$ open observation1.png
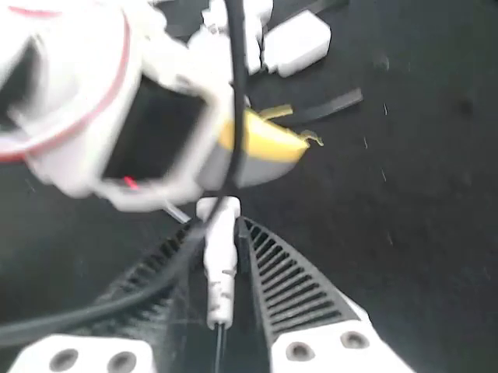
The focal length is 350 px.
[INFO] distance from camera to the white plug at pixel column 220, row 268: 11.7 centimetres
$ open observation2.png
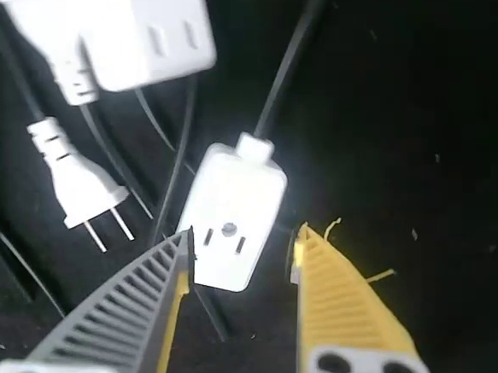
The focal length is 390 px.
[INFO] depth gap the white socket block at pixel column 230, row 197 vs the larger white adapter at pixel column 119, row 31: 3.4 centimetres
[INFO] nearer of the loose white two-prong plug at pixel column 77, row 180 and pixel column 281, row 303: the loose white two-prong plug at pixel column 77, row 180
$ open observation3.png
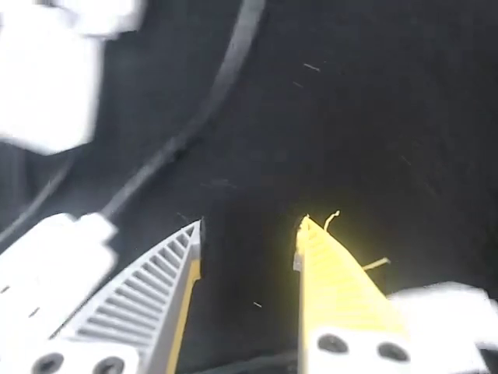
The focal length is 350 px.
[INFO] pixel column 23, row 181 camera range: 14.9 centimetres
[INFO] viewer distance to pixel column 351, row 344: 7.6 centimetres
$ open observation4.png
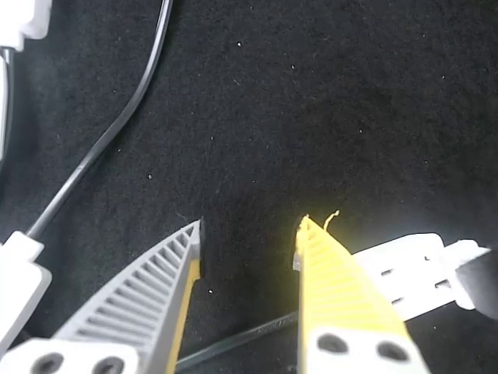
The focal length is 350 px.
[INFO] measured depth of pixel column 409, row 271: 14.9 centimetres
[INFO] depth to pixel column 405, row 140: 18.4 centimetres
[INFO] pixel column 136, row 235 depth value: 15.6 centimetres
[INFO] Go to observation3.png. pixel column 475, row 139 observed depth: 19.6 centimetres
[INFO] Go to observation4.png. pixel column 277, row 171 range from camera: 17.1 centimetres
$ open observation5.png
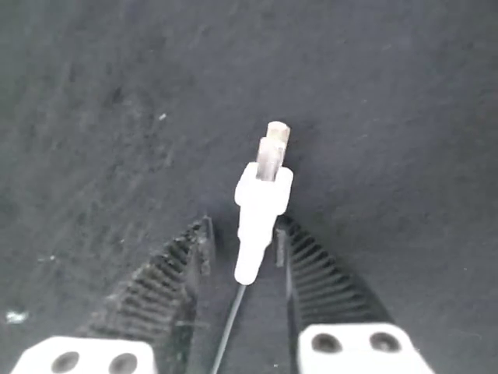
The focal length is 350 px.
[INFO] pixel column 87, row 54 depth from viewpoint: 9.9 centimetres
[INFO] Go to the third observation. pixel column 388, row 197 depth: 18.0 centimetres
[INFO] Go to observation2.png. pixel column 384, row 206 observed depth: 16.5 centimetres
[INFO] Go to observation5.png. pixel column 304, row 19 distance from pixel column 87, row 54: 6.1 centimetres
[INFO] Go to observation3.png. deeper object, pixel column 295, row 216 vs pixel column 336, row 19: pixel column 336, row 19
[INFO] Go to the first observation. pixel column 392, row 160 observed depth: 24.0 centimetres
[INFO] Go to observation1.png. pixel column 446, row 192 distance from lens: 23.0 centimetres
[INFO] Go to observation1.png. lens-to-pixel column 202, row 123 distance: 9.9 centimetres
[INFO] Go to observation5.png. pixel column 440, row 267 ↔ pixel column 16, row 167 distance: 14.9 centimetres
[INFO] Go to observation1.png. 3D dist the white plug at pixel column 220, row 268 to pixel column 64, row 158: 5.8 centimetres
